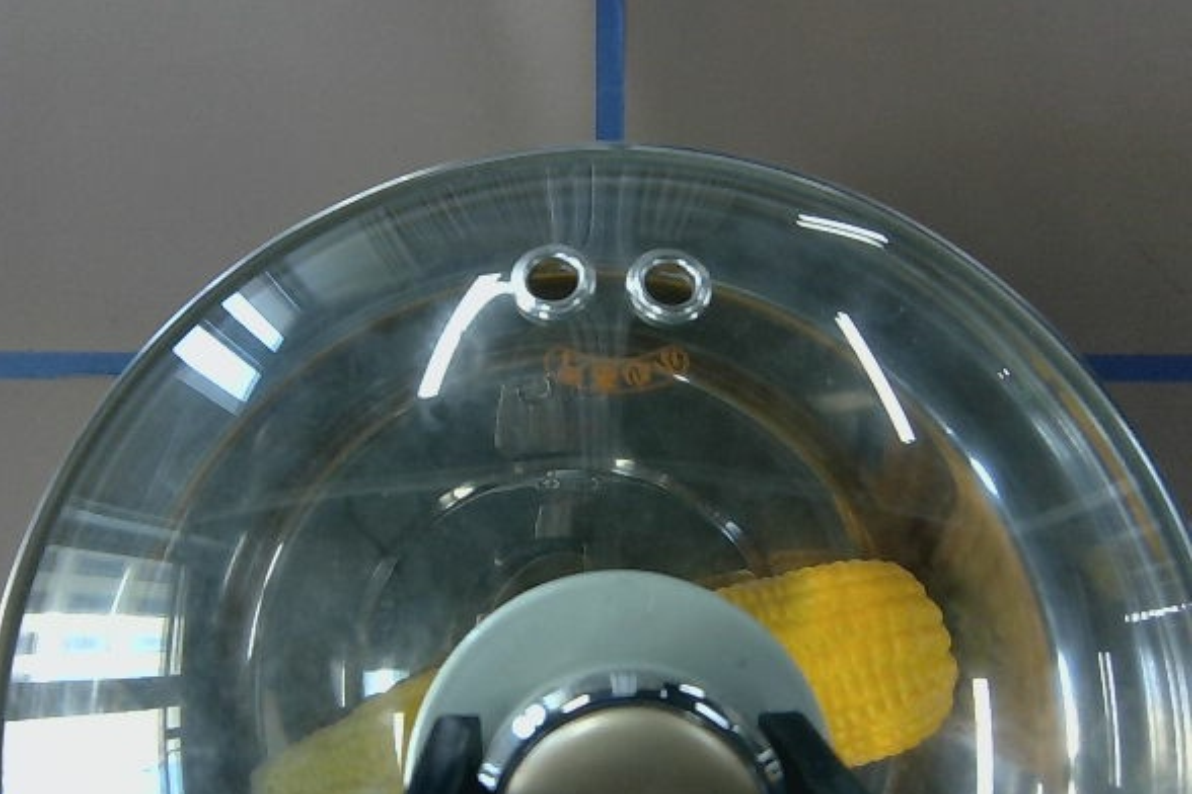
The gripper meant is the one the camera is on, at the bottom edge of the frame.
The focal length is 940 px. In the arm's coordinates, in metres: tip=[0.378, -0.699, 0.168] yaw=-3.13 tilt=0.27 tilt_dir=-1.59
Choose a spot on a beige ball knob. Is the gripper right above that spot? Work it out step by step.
Beige ball knob: at (625, 792)
Where the gripper would land: (619, 762)
Gap right in the image ≈ -0.002 m
Gap up in the image ≈ 0.002 m
Image right, in the arm's axes = (cos(yaw), sin(yaw)) = (cos(-3.13), sin(-3.13)) = (-1.000, -0.012)
Image up, in the arm's axes = (-sin(yaw), cos(yaw)) = (0.012, -1.000)
Move = gap right × image right + gap up × image up = -0.002 × (-1.000, -0.012) + 0.002 × (0.012, -1.000) = (0.002, -0.002) m
New position = tip + move = (0.378, -0.699) + (0.002, -0.002) = (0.380, -0.701) m
Length of the move = √(0.002² + (-0.002)²) = 0.003 m
Lined up (within 0.02 m)? 0.003 < 0.02, so yes
